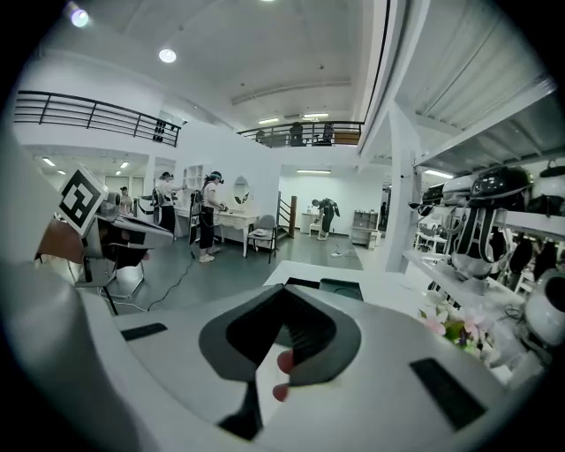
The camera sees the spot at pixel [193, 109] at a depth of 176 inches.
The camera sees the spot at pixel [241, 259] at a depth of 92 inches.
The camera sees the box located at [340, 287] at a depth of 16 inches.
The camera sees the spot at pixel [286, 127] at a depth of 165 inches.
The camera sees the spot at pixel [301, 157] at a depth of 154 inches.
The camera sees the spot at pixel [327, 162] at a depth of 148 inches.
